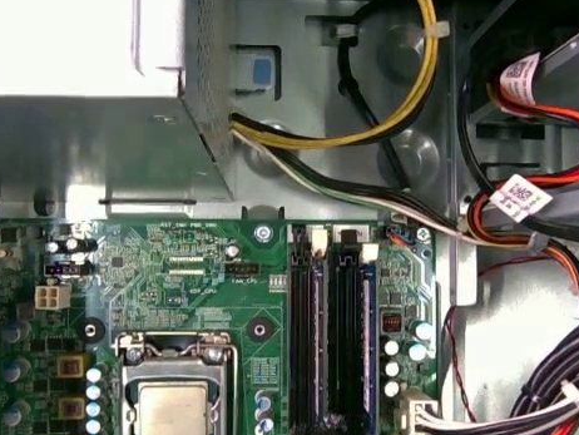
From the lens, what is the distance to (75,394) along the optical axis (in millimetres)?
209

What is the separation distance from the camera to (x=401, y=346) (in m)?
0.216

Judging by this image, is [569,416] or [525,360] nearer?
[569,416]

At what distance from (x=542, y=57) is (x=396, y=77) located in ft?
0.265

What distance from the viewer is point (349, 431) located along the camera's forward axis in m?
0.201

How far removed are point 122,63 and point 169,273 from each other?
0.485 ft

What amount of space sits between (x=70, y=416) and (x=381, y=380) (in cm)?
13.4

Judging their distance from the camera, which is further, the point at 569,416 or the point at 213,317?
the point at 213,317

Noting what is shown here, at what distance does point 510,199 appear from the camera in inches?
6.39

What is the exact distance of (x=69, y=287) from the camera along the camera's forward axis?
0.215 meters

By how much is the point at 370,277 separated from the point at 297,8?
13.4 cm

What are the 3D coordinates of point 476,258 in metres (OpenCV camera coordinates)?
(0.088, 0.020, 0.234)

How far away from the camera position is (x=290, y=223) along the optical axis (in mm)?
225

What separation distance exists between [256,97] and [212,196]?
0.189 feet

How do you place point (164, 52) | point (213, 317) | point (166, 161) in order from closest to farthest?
point (164, 52)
point (166, 161)
point (213, 317)

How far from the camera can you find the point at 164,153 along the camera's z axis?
0.127 metres

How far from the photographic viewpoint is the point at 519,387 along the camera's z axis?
0.239 meters

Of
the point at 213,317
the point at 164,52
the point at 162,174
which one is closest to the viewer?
the point at 164,52

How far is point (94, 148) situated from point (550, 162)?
208 millimetres

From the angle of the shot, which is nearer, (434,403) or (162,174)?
(162,174)

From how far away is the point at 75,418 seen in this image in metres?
0.204

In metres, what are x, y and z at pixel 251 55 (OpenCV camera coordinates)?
(-0.018, -0.077, 0.241)

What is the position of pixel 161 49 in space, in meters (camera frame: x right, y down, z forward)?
(-0.021, -0.028, 0.084)
